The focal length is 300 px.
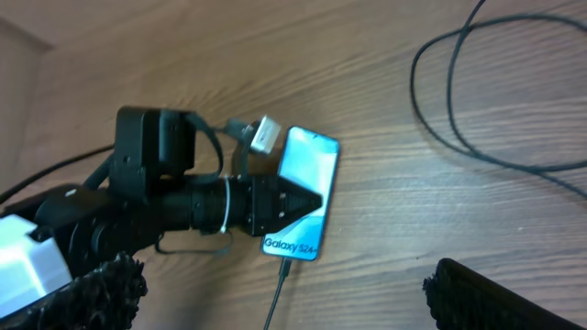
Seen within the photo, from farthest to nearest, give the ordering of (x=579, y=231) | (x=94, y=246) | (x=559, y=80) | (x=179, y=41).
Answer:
1. (x=179, y=41)
2. (x=559, y=80)
3. (x=579, y=231)
4. (x=94, y=246)

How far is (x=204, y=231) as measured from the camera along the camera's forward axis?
32.0 centimetres

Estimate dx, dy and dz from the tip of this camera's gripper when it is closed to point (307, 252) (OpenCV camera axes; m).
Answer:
(0.021, 0.076, 0.275)

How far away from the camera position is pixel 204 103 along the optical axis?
53.5cm

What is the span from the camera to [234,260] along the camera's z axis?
1.440 feet

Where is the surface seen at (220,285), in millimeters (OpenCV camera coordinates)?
(-104, 180, 438)

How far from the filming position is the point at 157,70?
607mm

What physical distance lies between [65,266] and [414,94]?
40.4cm

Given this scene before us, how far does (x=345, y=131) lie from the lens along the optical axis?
41.8 centimetres

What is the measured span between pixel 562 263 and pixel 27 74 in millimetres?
1144

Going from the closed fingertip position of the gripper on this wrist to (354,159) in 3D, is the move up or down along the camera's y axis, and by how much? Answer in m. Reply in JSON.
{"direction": "up", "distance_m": 0.041}

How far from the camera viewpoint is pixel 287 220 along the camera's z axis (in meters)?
0.334

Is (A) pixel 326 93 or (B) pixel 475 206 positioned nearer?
(B) pixel 475 206

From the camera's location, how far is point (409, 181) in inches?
14.57

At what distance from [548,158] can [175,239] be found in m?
0.517

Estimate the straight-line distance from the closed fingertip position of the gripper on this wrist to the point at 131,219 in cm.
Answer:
20.4

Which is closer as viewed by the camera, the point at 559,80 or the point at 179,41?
the point at 559,80

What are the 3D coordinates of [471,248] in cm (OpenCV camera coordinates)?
(20.2, 9.5, 32.9)

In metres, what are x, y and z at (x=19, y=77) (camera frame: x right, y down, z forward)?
(-0.710, -0.226, 0.771)

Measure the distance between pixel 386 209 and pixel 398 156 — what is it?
2.76 inches

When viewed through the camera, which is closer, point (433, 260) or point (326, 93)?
point (433, 260)

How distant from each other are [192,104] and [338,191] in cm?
31.9

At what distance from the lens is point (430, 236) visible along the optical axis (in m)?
0.348

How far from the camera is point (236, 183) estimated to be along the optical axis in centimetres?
32.0

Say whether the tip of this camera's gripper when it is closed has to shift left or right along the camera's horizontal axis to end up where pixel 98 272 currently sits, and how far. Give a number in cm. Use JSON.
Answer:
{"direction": "left", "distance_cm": 5.1}

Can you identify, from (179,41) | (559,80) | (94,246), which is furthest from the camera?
(179,41)

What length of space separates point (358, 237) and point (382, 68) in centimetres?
23.7
